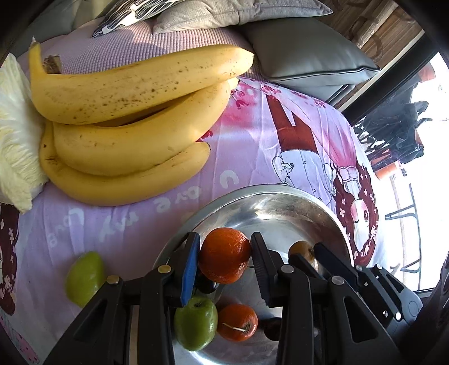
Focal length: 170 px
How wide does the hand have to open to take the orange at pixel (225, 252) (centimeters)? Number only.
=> 3.2
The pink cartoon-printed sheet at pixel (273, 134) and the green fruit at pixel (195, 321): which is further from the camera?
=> pink cartoon-printed sheet
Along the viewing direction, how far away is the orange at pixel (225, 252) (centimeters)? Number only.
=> 10.3
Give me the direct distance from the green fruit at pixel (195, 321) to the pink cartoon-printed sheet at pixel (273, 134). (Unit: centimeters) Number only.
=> 22.6
